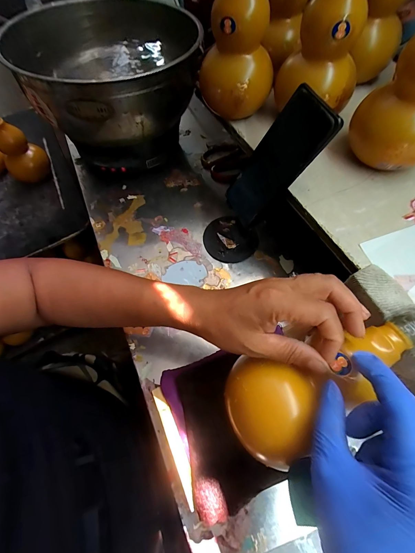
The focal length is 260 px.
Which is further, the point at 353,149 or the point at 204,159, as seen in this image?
the point at 204,159

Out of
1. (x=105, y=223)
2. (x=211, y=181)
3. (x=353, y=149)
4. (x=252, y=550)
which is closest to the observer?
(x=252, y=550)

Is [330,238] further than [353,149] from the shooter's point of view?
No

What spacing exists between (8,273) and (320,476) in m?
0.32

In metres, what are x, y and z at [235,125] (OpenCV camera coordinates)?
(0.041, -0.226, 0.392)

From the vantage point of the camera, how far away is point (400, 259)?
280 millimetres

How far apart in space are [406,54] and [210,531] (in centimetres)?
52.8

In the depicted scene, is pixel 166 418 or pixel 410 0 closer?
pixel 166 418

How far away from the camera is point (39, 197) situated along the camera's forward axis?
0.65 metres

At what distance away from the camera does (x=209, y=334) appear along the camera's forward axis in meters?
0.23

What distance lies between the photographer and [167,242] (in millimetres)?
450

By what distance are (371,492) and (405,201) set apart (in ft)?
1.00

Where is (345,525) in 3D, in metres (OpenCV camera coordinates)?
(0.075, 0.136, 0.145)

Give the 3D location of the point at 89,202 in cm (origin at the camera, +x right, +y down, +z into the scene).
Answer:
(-22.4, -14.1, 49.5)

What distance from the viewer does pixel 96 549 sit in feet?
0.85

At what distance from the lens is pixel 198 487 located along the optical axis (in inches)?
10.04

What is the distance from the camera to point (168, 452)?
1.022ft

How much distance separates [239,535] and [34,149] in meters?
0.83

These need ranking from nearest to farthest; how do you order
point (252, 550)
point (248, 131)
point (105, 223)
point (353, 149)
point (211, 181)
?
point (252, 550) < point (353, 149) < point (248, 131) < point (105, 223) < point (211, 181)

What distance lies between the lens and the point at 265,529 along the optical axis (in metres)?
0.28

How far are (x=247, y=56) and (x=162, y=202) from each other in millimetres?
256

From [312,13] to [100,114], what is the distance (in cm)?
29.6

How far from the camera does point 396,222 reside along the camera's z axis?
0.30 metres
